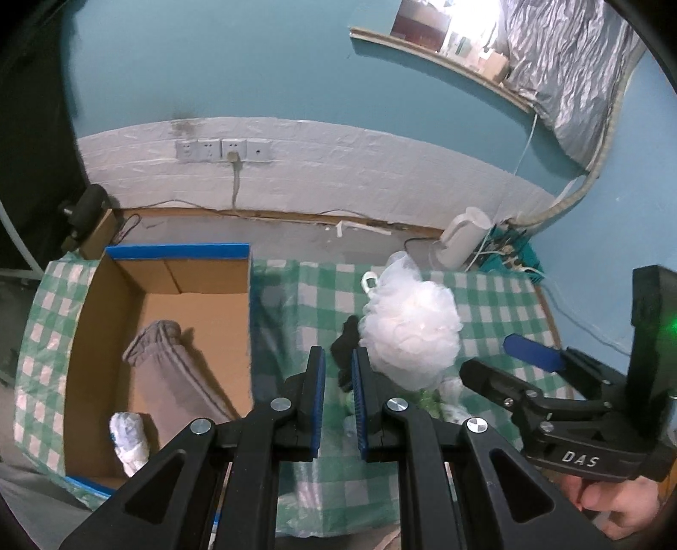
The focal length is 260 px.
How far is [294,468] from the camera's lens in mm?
246

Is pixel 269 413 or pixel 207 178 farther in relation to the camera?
pixel 207 178

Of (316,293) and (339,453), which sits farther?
(316,293)

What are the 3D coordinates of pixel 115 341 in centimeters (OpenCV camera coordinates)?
(-31.9, 9.2, 26.6)

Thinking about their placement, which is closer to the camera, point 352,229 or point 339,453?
point 339,453

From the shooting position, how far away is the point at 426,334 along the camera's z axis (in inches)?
11.09

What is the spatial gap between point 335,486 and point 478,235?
0.92 metres

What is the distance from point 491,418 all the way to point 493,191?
0.92 m

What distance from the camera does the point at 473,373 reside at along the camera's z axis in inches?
5.07

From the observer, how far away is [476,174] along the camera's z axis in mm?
858

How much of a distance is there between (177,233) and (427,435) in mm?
1044

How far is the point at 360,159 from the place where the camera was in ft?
2.69

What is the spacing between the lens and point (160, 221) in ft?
2.85

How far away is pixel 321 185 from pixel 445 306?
72.1 centimetres

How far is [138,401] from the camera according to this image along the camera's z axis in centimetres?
24.8

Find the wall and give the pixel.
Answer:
[209, 62]

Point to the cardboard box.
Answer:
(98, 297)

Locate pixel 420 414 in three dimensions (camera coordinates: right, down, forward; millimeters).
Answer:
(26, 43, 71)

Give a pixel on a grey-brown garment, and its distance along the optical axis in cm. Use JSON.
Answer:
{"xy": [175, 374], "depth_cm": 24.6}

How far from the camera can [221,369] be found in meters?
0.31
